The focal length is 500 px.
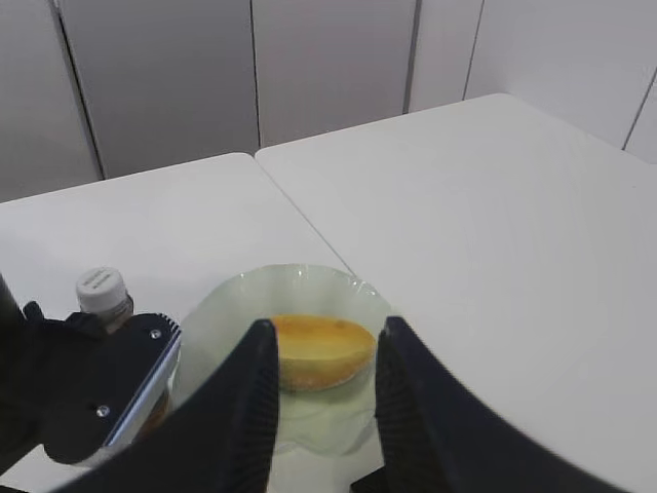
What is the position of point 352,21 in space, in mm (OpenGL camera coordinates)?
(53, 501, -1232)

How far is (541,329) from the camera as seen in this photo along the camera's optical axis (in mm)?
570

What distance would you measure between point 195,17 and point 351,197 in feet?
2.077

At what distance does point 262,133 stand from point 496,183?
720 millimetres

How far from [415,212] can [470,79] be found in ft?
1.914

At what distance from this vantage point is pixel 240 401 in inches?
3.21

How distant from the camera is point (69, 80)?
3.411ft

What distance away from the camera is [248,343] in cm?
10.2

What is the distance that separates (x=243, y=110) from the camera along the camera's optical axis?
1.290m

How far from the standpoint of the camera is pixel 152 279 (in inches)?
24.01

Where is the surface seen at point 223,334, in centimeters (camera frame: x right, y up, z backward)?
(-10.9, -10.9, -51.1)

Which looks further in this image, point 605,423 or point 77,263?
point 77,263

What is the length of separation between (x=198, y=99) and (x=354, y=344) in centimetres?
92.4

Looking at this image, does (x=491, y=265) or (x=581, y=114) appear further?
(x=581, y=114)

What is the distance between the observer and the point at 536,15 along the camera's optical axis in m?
0.983

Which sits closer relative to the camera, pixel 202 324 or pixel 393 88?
pixel 202 324

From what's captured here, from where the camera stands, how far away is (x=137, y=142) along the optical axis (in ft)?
3.922
